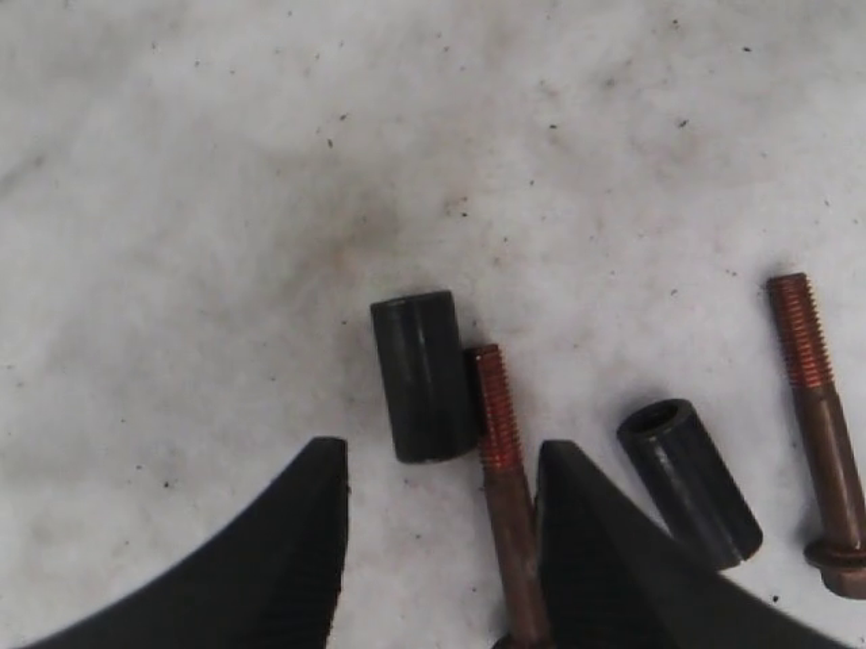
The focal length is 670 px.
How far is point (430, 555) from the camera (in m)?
0.147
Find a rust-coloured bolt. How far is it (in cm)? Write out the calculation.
Position in the image: (840, 553)
Opposite edges: (799, 273), (845, 596)
Apparent size = √((845 − 799)² + (596 − 273)²) = 326 px
Actual size ≈ 7.3 cm
Depth = focal length × actual size ÷ apparent size = 670 × 7.3 ÷ 326 = 15.0 cm
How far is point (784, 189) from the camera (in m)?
0.163
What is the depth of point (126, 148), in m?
0.139
